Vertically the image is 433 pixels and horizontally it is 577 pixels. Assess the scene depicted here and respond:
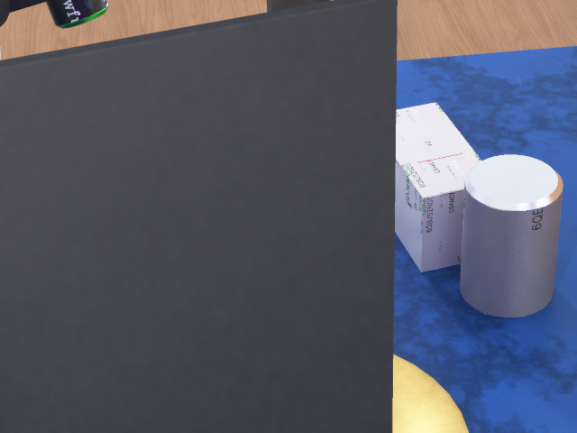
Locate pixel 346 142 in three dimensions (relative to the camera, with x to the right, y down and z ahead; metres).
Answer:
(0.028, -0.036, 0.717)

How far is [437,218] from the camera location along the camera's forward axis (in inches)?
46.58

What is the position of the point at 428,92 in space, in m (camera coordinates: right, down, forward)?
(0.136, -0.121, 1.443)

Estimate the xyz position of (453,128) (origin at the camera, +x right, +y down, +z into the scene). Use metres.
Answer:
(0.138, -0.074, 1.248)

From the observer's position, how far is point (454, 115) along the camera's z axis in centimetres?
140.7

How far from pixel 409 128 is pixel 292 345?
1.650 feet

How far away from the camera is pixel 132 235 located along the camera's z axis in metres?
0.708

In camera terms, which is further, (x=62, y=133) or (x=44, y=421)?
(x=44, y=421)

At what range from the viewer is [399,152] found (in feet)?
4.004

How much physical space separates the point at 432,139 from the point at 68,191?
1.962 ft

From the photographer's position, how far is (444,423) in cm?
104.8

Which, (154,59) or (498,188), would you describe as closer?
(154,59)

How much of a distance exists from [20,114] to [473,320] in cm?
58.4

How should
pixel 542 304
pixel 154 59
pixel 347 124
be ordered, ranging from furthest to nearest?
pixel 542 304 > pixel 347 124 > pixel 154 59

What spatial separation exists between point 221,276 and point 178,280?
22 mm

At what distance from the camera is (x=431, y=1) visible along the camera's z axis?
3608 millimetres

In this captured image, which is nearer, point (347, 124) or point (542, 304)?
point (347, 124)

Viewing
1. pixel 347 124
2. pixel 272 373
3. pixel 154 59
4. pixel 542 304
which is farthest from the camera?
pixel 542 304

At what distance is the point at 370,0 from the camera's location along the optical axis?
678mm

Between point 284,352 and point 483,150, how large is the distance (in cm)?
61.9

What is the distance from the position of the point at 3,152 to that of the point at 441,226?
23.06 inches

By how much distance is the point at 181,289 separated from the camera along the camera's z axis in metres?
0.735

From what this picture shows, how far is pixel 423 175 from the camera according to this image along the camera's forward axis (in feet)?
3.912
